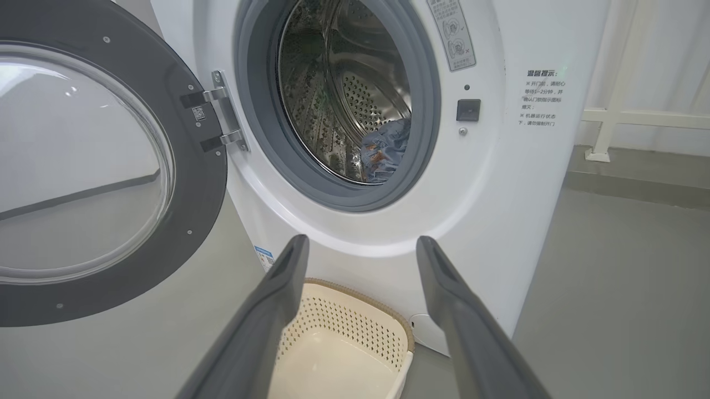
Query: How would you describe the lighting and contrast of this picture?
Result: Evenly lit, slightly hazy, low contrast
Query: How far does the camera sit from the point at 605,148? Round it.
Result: 91 centimetres
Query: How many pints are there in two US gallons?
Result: There are 16 pints in two US gallons.
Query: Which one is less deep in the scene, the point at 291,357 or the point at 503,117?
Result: the point at 503,117
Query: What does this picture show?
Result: A gripper's two fingers point toward a white front-loading washing machine with its round door open, cloth inside the drum and a cream-coloured basket on the floor in front.
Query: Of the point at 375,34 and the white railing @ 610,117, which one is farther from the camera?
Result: the white railing @ 610,117
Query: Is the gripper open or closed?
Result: The gripper is open, with a wide gap between its two fingers.
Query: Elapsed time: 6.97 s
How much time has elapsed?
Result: 6.97 seconds
